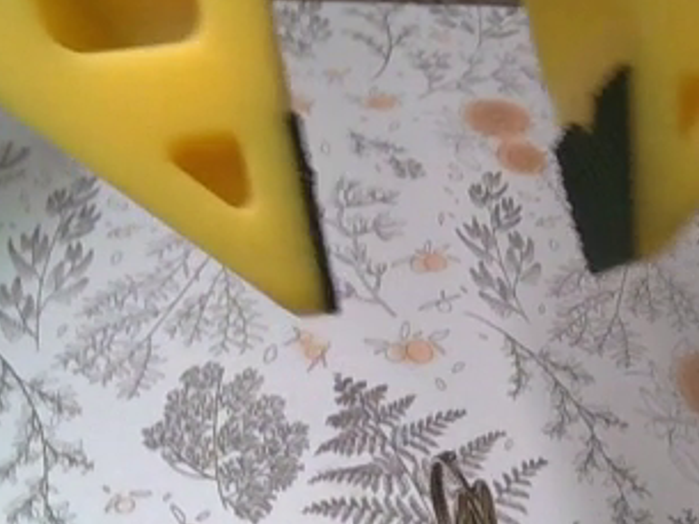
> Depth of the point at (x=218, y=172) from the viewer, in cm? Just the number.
7.0
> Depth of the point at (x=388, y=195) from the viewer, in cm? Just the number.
45.5
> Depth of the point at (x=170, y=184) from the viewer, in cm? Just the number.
6.7
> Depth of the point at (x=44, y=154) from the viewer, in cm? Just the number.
46.6
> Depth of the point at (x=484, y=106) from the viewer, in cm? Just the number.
52.5
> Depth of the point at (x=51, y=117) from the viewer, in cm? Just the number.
6.6
